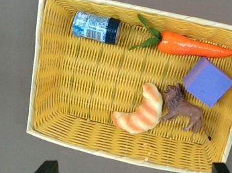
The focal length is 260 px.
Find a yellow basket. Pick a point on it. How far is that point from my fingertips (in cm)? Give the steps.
Where the fingertips would meet: pixel (138, 168), depth ≈ 16.4 cm
Yellow basket: pixel (38, 66), depth ≈ 46.9 cm
Forward = object depth - fingertip depth = 46.9 - 16.4 = 30.5 cm
Right of the fingertips ≈ -20.1 cm
Down from the fingertips ≈ -7.3 cm
Straight-line distance = √(forward² + right² + down²) = √(30.5² + (-20.1)² + (-7.3)²) = 37.2 cm
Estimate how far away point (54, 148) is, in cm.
58.0
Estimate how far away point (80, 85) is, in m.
0.536
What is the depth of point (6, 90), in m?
0.552
